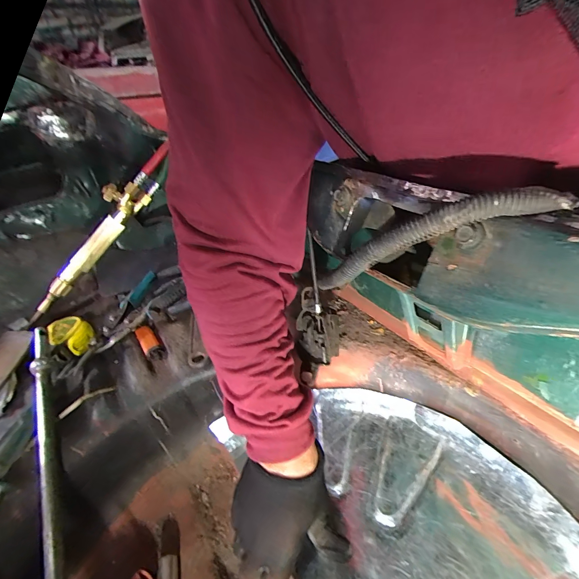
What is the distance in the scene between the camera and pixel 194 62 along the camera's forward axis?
20.0 cm

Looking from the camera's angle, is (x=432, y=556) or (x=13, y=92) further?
(x=13, y=92)

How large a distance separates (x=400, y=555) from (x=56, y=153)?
759 millimetres

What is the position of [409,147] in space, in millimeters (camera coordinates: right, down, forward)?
(79, -93, 210)

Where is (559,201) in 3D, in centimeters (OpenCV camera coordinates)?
(13.1, -4.3, 15.5)

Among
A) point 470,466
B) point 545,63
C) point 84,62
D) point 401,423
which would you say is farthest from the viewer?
point 84,62

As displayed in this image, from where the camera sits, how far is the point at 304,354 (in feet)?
1.376

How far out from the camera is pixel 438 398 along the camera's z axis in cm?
40.5

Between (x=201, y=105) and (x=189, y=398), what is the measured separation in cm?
38.1

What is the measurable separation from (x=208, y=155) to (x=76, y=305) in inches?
21.42

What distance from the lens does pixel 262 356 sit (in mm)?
318

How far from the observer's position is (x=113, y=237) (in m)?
0.538

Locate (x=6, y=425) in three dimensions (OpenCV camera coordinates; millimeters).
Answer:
(-359, 172, 406)

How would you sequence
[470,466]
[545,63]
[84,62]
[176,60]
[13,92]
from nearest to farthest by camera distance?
[545,63], [176,60], [470,466], [13,92], [84,62]

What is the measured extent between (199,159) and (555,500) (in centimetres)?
47.1

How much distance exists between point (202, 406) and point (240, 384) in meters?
0.190

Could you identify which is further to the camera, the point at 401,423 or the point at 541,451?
the point at 401,423

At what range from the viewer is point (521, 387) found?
286 mm

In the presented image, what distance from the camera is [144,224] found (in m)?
0.724

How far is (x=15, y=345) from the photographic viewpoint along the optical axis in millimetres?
491

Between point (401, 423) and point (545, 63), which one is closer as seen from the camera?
point (545, 63)

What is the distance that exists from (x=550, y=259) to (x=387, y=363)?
0.960ft

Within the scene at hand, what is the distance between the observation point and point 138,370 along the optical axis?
452mm
